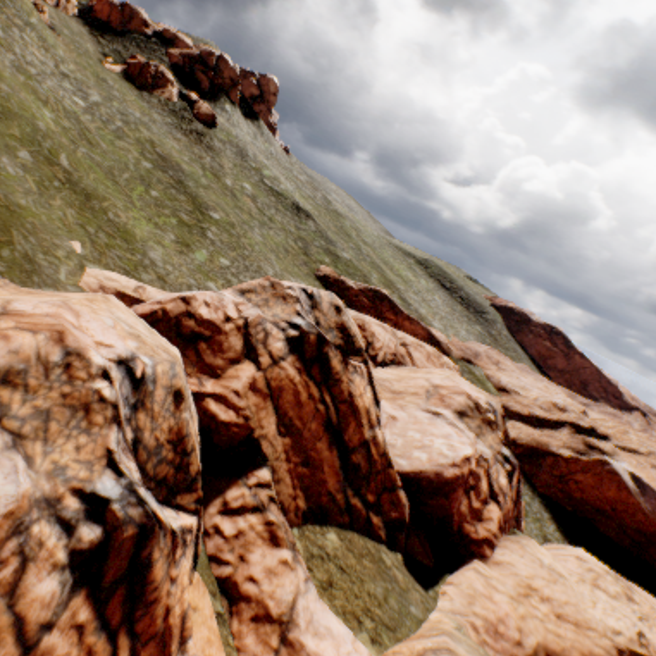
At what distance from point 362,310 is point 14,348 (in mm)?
44593

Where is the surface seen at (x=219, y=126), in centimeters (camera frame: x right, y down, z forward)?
(-1342, -2480, 6366)

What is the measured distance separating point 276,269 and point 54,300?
31.0 metres

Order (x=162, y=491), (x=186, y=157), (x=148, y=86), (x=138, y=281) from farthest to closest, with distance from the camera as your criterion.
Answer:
(x=148, y=86)
(x=186, y=157)
(x=138, y=281)
(x=162, y=491)

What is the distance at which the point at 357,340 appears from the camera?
31712mm

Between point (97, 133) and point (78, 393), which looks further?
point (97, 133)

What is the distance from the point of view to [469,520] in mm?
32871

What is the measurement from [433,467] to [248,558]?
45.0 feet

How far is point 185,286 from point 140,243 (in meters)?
3.88

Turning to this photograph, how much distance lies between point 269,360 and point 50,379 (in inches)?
517

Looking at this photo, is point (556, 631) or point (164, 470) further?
point (556, 631)

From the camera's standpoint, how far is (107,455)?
12.8 metres

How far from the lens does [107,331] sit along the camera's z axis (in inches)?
618

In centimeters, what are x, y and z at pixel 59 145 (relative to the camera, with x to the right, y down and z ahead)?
(-1740, -1176, 3232)

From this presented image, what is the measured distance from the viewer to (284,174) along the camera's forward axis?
73.5m

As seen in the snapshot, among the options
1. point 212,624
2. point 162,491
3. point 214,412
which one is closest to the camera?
point 162,491

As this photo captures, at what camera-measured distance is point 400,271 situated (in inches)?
3143

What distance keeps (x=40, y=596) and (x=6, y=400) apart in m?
3.97

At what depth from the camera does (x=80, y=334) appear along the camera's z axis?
558 inches

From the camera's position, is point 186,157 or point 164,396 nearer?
point 164,396

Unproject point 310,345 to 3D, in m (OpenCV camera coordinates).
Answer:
(-1.01, 0.67, 27.14)

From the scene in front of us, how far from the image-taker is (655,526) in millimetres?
49192

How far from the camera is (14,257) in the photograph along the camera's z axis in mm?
22885
